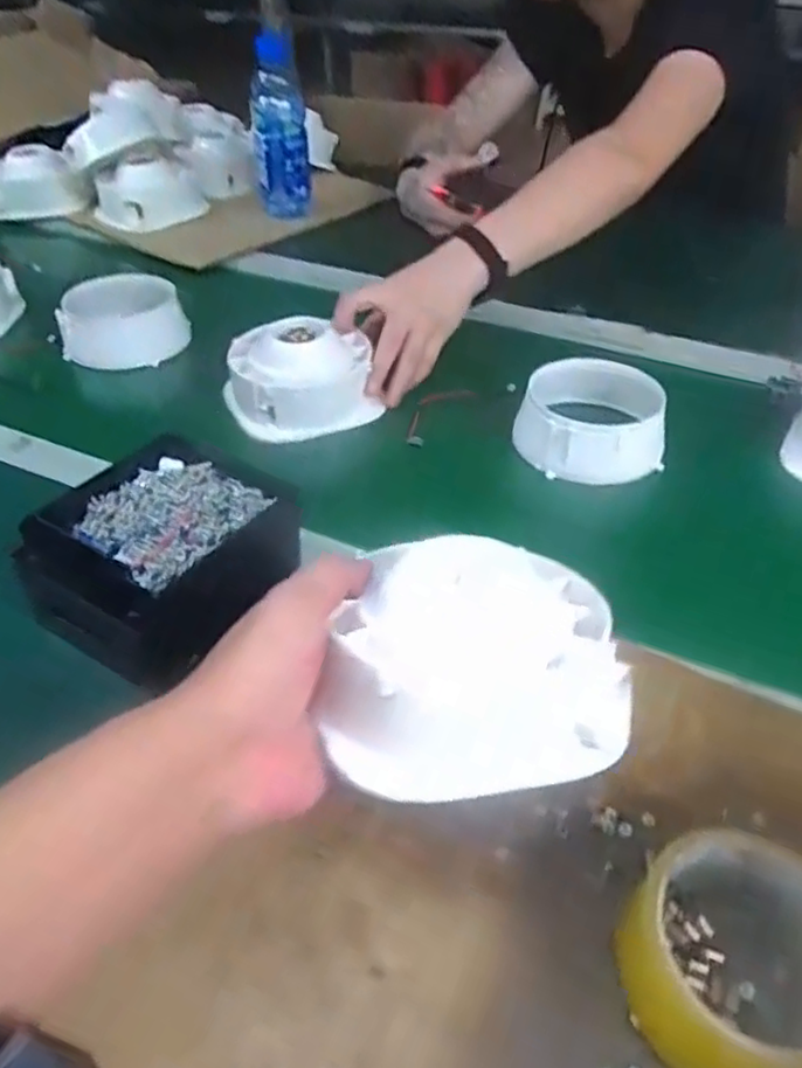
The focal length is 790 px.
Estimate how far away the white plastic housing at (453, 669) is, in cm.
34.5
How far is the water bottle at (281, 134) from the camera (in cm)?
103.3
